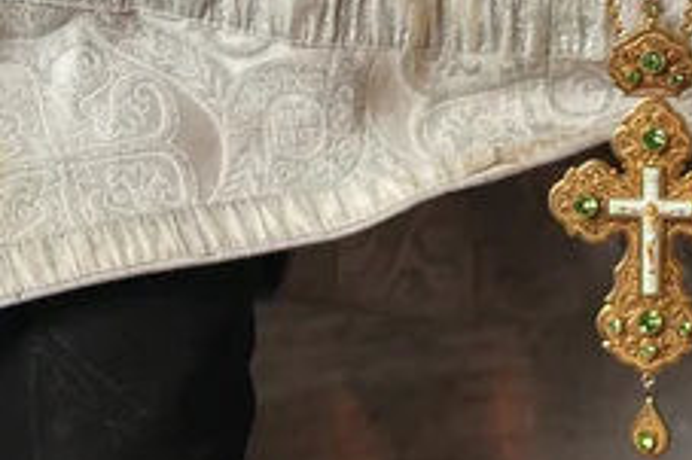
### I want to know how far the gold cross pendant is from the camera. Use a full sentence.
In camera coordinates, the gold cross pendant has a depth of 1.69 m.

